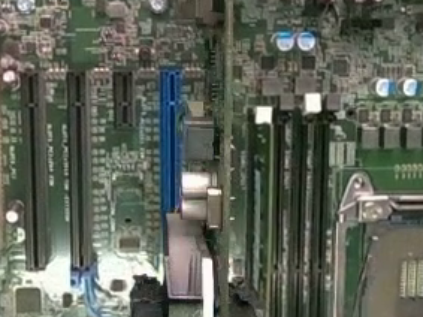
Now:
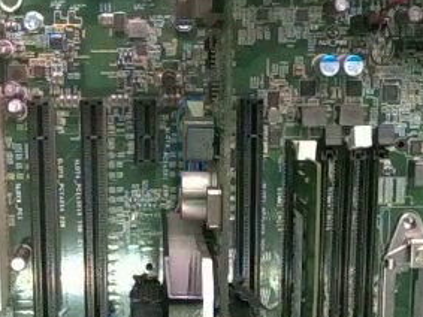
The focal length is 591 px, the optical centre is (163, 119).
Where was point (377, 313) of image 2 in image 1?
[330, 263]
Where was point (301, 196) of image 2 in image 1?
[260, 156]
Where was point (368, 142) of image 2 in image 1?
[318, 108]
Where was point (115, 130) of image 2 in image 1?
[98, 99]
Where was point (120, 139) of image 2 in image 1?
[102, 107]
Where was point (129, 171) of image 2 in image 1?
[110, 135]
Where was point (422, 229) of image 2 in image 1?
[370, 188]
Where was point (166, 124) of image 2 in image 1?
[143, 94]
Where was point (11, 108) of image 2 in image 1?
[5, 78]
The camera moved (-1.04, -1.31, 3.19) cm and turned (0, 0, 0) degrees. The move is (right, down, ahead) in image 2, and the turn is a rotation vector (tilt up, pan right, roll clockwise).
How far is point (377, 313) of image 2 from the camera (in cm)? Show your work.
In image 1: (330, 263)
Lens distortion: small
Without the rotation = (330, 263) rotated by (0, 0, 0) degrees = (330, 263)
Parallax in y = 263 - 313 = -50 px
Pixels from centre = 263 - 119 = 144 px
Depth = (focal length · move down - pixels from centre · move ahead) / parallax = (591 · (-1.31) - 144 · 3.19) / (-50) = (-774.21 - 459.36) / (-50) = -1233.57 / (-50) = 24.7 cm
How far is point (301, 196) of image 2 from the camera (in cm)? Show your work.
In image 1: (260, 156)
Lens distortion: small
Without the rotation = (260, 156) rotated by (0, 0, 0) degrees = (260, 156)
Parallax in x = 260 - 301 = -41 px
Pixels from centre = 260 - 163 = 97 px
Depth = (focal length · move right - pixels from centre · move ahead) / parallax = (591 · (-1.04) - 97 · 3.19) / (-41) = (-614.64 - 309.43) / (-41) = -924.07 / (-41) = 22.5 cm
